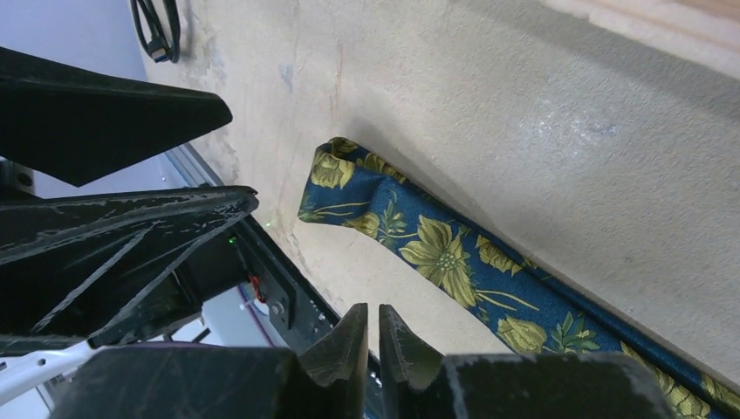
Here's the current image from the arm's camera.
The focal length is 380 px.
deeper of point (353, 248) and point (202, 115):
point (353, 248)
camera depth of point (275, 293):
0.395m
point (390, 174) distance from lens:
0.186m
